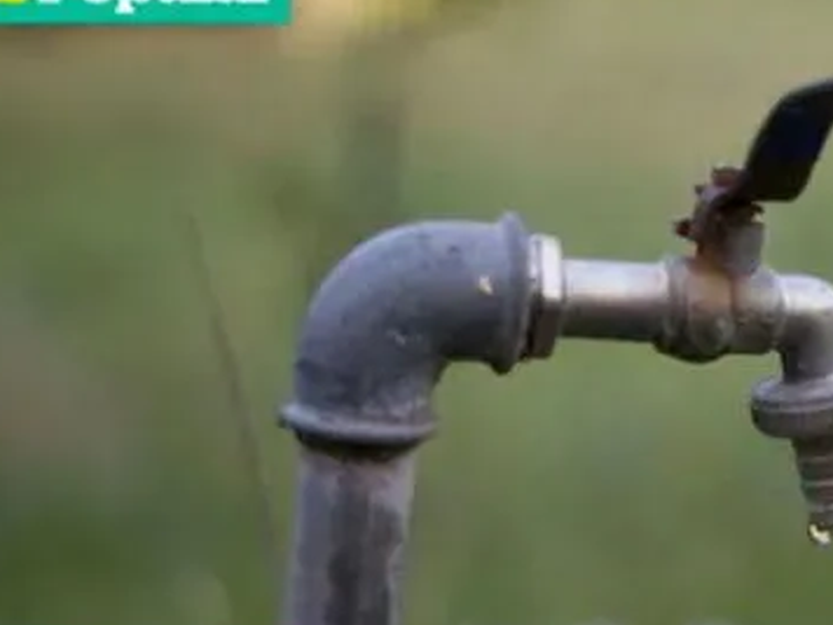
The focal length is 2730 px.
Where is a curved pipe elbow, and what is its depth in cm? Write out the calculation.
Location: (408, 328)
Edge pixels: (293, 429), (522, 228)
Size in the image = √((522 − 293)² + (429 − 228)²) = 305 px
Real size ≈ 6.9 cm
Distance from the camera = focal length × real size / size in the image = 2730 × 6.9 / 305 = 61.8 cm
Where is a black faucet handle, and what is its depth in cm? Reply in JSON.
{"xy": [817, 120], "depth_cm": 59.7}
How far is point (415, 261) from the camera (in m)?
0.61
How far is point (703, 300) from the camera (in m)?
0.63
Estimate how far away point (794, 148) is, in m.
0.60
